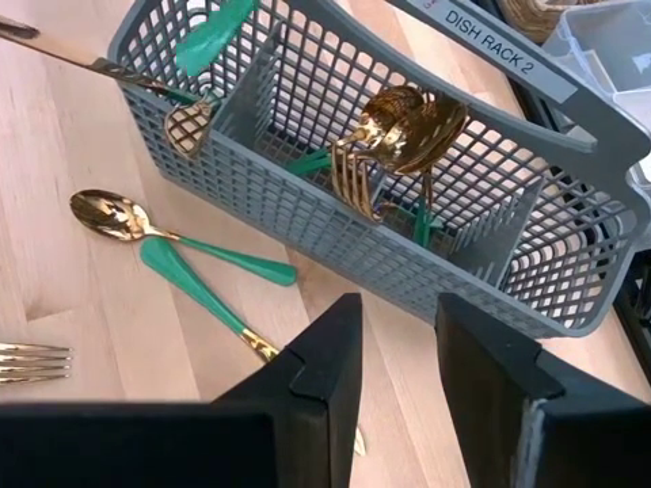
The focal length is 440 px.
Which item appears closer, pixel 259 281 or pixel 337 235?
pixel 337 235

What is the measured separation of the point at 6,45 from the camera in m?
0.378

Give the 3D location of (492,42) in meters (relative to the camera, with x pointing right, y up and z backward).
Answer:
(0.083, 0.100, -0.209)

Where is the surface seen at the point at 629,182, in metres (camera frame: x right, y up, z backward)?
(0.170, 0.034, -0.229)

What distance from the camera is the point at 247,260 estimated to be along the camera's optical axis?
0.355 meters

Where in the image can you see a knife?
[49,52]

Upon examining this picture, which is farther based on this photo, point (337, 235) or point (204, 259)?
point (204, 259)

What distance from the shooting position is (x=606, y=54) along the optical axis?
5.004 ft

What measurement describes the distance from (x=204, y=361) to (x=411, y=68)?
0.820 feet

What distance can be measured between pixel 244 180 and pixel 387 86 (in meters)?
0.109

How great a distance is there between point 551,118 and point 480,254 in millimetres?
215

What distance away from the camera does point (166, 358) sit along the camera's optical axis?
0.329 meters

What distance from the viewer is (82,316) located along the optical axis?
12.92 inches

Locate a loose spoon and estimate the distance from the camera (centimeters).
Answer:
[110, 213], 33.9 centimeters

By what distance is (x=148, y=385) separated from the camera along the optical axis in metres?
0.322

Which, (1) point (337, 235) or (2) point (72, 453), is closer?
(2) point (72, 453)

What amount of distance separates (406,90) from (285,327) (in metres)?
0.199

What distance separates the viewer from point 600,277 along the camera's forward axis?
0.281 metres

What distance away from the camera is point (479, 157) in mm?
284
